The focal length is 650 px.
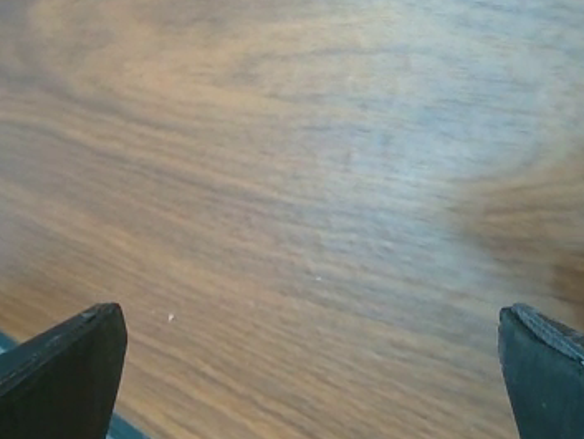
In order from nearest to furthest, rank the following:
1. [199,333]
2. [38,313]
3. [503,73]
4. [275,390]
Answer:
1. [503,73]
2. [275,390]
3. [199,333]
4. [38,313]

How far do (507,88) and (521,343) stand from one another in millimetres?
65

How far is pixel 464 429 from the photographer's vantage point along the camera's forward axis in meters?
0.188

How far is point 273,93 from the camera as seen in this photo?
0.704 feet

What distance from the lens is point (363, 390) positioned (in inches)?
8.38

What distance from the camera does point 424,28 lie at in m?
0.173

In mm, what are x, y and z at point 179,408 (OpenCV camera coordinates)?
(-50, 84, 290)

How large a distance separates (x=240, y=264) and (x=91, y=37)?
0.399ft

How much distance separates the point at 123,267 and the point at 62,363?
189 millimetres

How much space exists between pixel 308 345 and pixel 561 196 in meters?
0.104

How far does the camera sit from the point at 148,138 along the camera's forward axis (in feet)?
0.875

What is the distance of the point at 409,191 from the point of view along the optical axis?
0.610 ft

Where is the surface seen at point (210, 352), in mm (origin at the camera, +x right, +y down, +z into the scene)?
(-33, 54, 266)

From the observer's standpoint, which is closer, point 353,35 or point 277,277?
point 353,35

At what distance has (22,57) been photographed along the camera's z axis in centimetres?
32.5

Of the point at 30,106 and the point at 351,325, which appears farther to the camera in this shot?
the point at 30,106

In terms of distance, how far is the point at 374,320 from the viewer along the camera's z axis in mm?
204

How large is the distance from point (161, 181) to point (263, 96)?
7.0cm

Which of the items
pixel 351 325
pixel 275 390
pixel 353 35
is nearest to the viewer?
pixel 353 35

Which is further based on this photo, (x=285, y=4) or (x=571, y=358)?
(x=285, y=4)

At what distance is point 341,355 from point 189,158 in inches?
3.74

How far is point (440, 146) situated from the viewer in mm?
176

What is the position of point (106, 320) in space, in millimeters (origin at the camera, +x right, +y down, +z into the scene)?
(-39, 21, 138)
